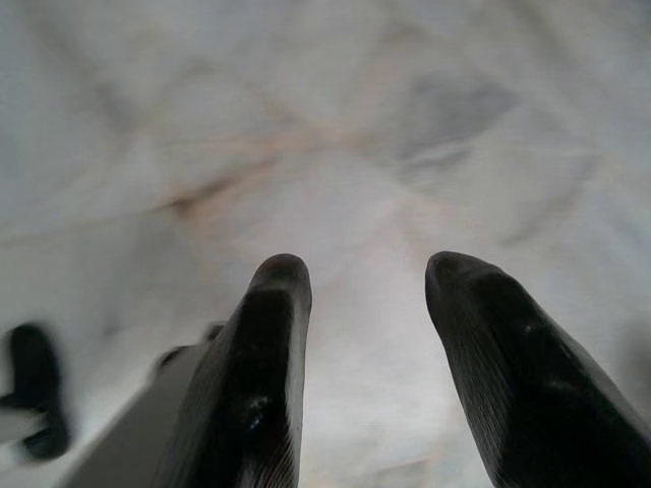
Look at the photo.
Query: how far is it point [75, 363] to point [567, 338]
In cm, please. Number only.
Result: 67.0
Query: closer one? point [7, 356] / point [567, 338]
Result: point [567, 338]
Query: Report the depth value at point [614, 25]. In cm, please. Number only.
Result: 80.2
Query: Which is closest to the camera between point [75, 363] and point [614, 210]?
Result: point [75, 363]
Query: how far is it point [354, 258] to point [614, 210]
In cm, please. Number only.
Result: 53.3
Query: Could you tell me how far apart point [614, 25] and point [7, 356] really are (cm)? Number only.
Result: 119.2
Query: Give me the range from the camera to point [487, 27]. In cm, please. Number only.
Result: 78.7
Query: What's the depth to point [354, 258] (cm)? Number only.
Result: 65.0
